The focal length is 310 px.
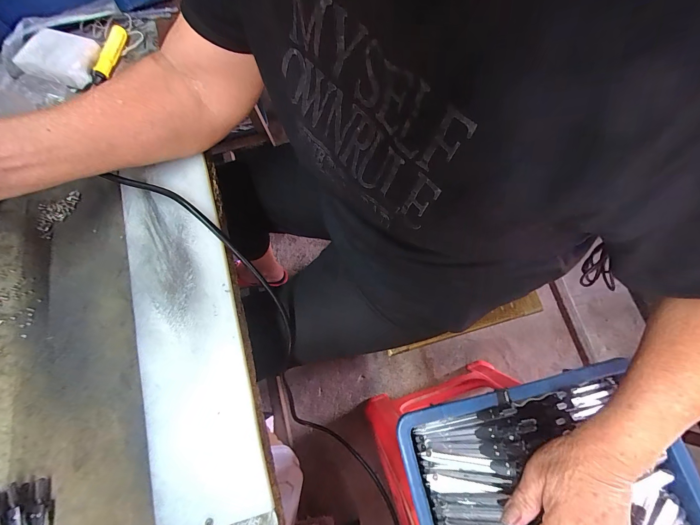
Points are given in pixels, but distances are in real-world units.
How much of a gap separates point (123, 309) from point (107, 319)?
1.6 cm

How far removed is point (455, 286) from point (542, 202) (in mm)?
164

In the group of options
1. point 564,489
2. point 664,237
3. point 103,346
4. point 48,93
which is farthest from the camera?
point 48,93

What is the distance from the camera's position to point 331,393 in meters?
0.865

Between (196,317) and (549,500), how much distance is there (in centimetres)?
34.3

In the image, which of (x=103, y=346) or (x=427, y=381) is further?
(x=427, y=381)

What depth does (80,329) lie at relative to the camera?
0.303 meters

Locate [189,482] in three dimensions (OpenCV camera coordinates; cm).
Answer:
(-13.1, 18.0, 25.6)

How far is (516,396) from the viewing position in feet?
1.153

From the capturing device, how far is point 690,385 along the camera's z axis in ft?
0.740

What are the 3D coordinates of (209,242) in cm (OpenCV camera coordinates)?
(-13.9, -2.0, 30.9)

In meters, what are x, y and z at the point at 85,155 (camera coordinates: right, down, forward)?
(-0.229, -0.093, 0.271)

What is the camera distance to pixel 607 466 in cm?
25.1

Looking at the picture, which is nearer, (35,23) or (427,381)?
(35,23)

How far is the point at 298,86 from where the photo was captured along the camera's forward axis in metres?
0.257

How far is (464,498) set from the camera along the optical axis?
32.6 centimetres

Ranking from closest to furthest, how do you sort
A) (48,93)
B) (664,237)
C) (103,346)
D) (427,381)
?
(664,237) < (103,346) < (48,93) < (427,381)

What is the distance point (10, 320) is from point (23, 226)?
10.6cm

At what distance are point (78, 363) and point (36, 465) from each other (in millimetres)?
87

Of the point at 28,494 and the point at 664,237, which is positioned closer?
the point at 664,237

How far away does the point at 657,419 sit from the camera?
236 mm

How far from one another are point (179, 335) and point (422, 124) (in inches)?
10.67

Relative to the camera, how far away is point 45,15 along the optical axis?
0.362m
